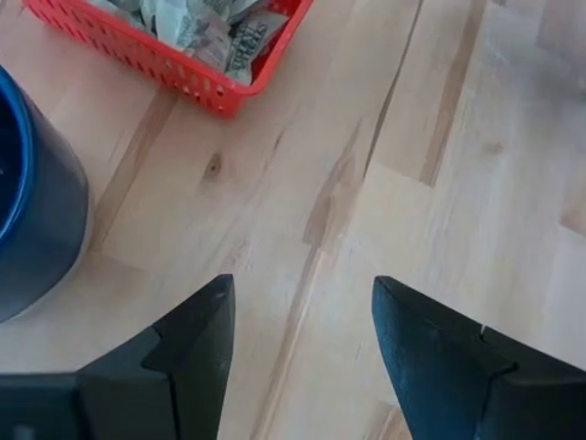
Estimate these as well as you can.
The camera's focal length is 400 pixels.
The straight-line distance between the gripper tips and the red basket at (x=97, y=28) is 165 mm.
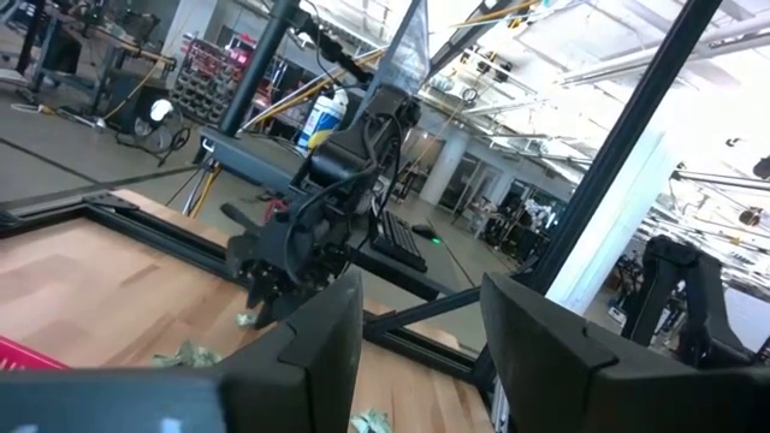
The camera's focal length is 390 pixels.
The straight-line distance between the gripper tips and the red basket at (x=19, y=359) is 348 mm.
